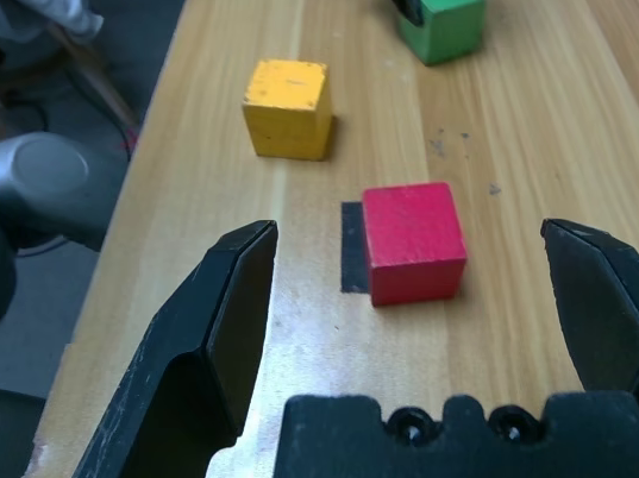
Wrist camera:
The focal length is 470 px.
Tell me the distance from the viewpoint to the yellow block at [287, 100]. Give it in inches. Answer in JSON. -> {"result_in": 9.6}
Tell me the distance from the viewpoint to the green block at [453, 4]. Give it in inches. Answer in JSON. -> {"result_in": 11.3}
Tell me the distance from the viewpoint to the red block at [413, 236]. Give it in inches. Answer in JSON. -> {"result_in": 7.6}
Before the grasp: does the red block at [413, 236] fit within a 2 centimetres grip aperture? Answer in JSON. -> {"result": false}
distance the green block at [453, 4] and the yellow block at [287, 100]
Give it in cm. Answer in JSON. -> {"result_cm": 12.7}
